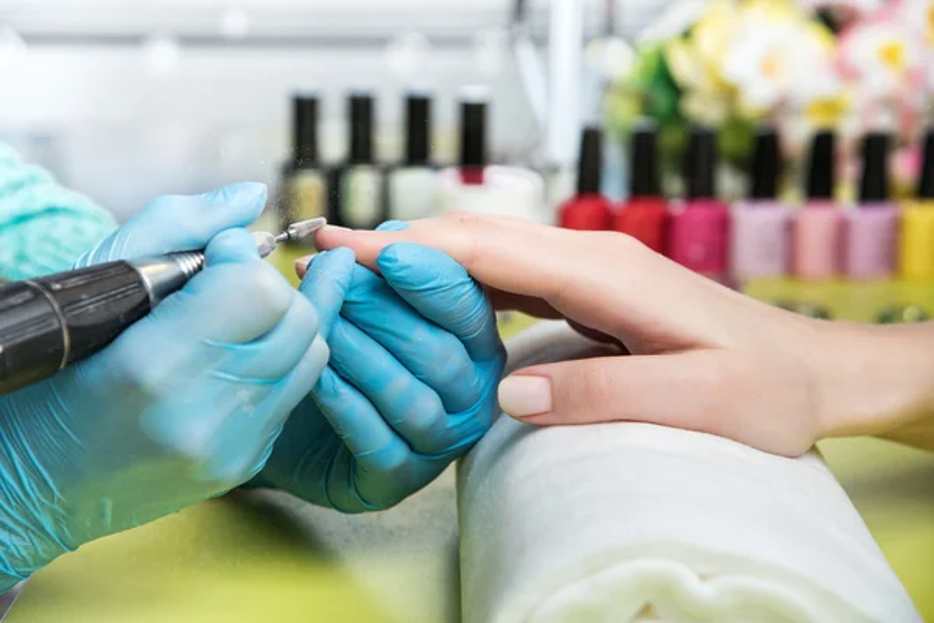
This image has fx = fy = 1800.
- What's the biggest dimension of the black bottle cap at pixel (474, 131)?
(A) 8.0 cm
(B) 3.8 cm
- B
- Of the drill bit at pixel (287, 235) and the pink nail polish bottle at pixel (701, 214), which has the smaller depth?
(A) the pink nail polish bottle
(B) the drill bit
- B
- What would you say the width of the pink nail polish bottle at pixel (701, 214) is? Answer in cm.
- 2.9 cm
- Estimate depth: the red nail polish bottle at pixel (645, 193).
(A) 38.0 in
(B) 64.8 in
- A
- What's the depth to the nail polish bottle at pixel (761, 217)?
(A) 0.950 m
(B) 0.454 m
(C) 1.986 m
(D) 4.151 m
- A
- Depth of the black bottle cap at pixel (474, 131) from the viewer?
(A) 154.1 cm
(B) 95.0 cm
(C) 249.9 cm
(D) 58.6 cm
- B
